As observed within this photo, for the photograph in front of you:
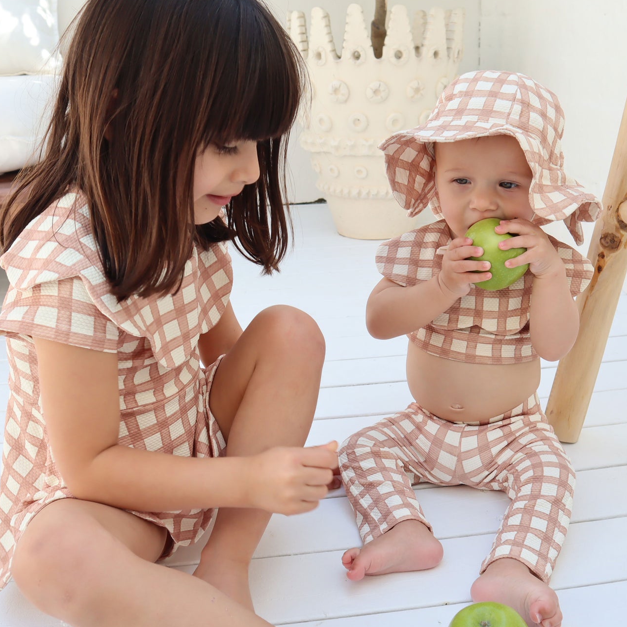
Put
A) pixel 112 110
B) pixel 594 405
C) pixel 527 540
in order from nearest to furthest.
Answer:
1. pixel 112 110
2. pixel 527 540
3. pixel 594 405

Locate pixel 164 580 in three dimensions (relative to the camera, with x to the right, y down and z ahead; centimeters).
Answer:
(-13, 23, 65)

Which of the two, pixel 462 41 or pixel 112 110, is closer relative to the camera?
pixel 112 110

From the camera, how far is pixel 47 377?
687 millimetres

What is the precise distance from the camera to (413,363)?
104cm

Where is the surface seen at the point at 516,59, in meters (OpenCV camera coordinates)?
(0.57, -0.72, 2.18)

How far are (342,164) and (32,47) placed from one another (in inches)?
35.1

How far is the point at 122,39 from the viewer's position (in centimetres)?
67

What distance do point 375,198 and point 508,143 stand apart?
3.98 ft

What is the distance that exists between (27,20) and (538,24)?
1.36 metres

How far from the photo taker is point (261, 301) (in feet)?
5.62

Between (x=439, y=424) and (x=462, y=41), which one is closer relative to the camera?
(x=439, y=424)

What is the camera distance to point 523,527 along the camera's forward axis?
0.84m

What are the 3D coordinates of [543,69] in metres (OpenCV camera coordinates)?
(0.59, -0.63, 2.00)

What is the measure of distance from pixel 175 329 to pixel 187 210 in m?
0.14

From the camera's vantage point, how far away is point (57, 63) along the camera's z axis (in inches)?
76.0

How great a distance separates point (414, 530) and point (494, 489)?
0.56 feet

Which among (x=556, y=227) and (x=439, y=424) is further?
(x=556, y=227)

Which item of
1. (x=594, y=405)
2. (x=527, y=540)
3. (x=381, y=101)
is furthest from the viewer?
(x=381, y=101)

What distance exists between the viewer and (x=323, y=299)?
5.58 ft

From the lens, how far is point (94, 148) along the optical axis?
0.69m

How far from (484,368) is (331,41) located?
126cm

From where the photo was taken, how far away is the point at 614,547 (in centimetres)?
87
